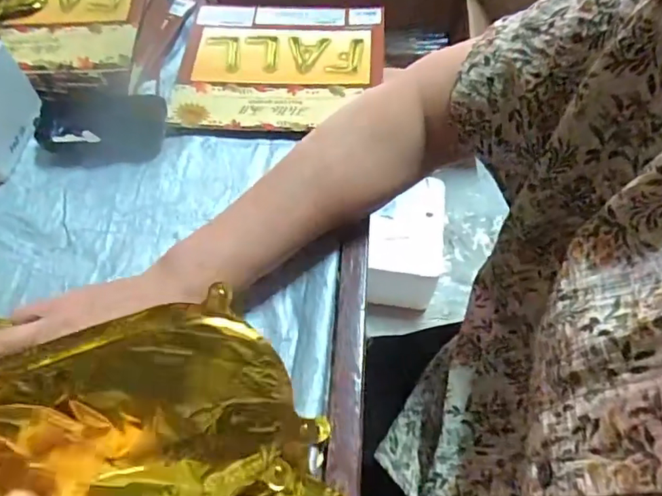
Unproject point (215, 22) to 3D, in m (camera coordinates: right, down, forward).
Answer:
(-0.119, -0.230, 0.521)

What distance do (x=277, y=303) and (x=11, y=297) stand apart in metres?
0.202

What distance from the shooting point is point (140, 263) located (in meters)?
0.412

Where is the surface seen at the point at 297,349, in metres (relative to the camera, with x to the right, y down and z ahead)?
(-0.024, 0.069, 0.373)

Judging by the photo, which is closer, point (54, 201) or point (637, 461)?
point (637, 461)

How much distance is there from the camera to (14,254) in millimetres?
413

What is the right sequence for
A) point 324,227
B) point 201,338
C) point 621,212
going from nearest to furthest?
point 621,212 < point 201,338 < point 324,227

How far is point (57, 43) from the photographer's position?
47.0 centimetres

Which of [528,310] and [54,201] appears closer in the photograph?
[528,310]

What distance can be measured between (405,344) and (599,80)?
1.169 ft

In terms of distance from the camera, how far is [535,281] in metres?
0.370

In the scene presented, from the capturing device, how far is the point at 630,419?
0.780 feet

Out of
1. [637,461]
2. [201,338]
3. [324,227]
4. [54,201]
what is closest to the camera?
[637,461]

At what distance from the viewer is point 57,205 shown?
0.436 meters

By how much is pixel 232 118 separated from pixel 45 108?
0.177 m

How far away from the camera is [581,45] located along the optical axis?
0.280 meters

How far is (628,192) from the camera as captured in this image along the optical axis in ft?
0.864

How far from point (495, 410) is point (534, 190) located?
0.166m

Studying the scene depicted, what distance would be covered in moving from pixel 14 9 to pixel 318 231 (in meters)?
0.383

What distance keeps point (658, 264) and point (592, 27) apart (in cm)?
12.5

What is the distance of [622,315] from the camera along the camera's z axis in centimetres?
25.7

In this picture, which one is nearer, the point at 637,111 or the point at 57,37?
the point at 637,111

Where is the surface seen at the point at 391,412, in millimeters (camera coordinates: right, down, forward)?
(59, 162, 546)
